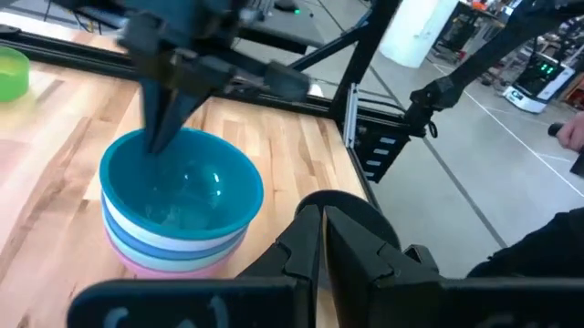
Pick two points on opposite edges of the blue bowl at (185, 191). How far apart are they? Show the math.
Actual size ≈ 13.9 cm
Edge pixels: (102, 187), (261, 182)
Size in pixels = sqrt((261 - 102)^2 + (187 - 182)^2) = 159 px
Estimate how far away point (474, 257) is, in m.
1.744
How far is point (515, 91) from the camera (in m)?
4.222
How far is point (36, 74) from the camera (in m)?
0.529
